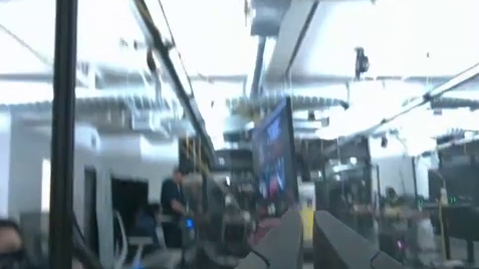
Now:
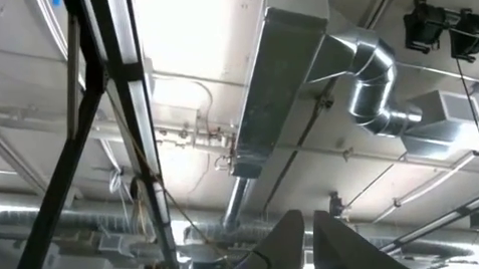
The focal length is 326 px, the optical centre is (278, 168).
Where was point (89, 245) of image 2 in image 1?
[123, 124]
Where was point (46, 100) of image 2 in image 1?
out of view
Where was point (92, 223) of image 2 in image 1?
[120, 102]
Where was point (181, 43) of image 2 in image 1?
out of view
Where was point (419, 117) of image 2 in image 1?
out of view
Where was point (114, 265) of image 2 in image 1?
[151, 141]
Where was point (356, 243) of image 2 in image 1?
on the gripper
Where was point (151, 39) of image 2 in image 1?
out of view
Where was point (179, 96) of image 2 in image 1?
out of view
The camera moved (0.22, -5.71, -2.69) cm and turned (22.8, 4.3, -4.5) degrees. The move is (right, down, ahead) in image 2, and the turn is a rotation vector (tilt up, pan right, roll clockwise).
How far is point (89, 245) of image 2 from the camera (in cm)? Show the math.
In image 1: (123, 124)
Lens distortion: small
Corrected for the turn = (123, 124) rotated by (-22.8, -4.3, 4.5) degrees = (87, 243)
Disparity in x = 87 - 89 = -2 px, too small to triangulate
Depth by eye ~ 387.4 cm
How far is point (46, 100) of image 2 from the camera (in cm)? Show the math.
In image 1: out of view, so can't triangulate
Depth by eye ~ 233.5 cm
